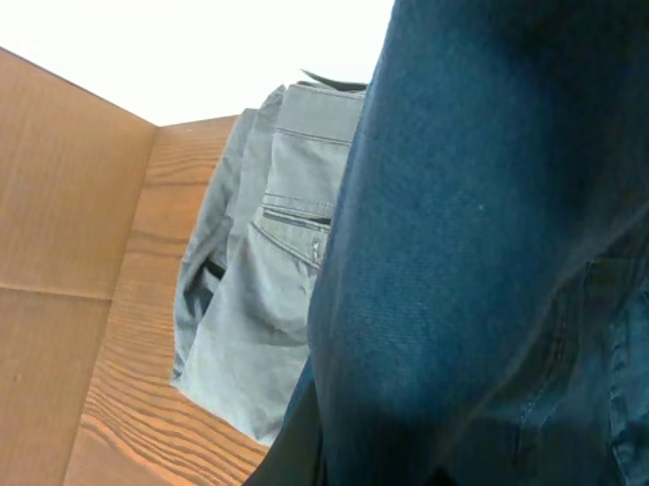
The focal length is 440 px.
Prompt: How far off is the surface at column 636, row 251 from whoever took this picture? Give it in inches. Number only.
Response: 8.5

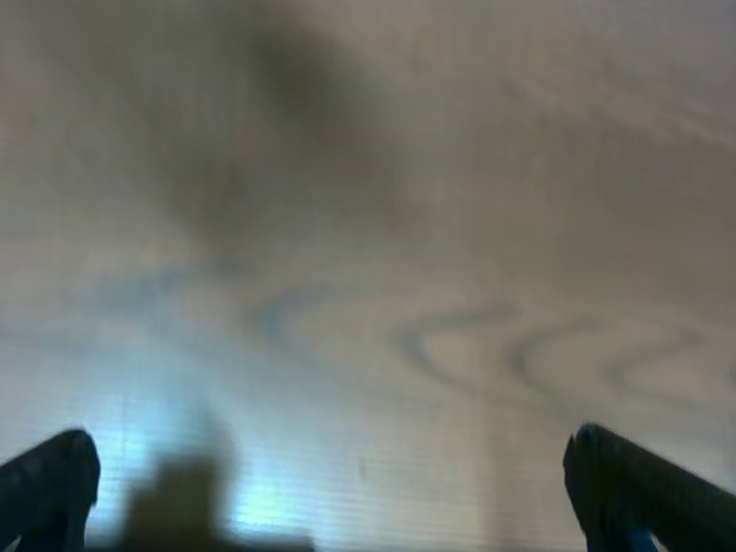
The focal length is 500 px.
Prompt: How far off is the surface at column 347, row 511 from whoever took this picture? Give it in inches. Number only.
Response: 14.2

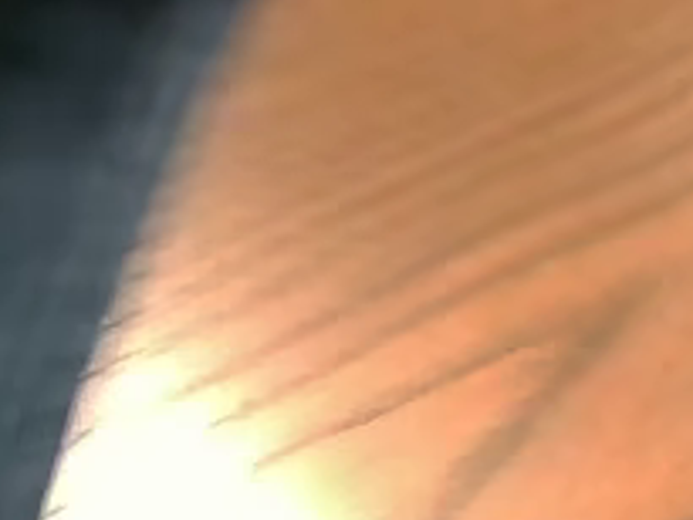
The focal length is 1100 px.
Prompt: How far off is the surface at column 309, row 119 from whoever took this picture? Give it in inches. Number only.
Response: 6.8

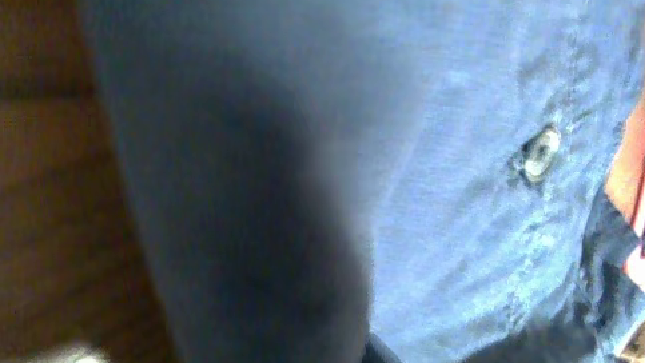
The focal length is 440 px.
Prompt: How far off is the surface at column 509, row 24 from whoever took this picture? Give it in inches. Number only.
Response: 5.8

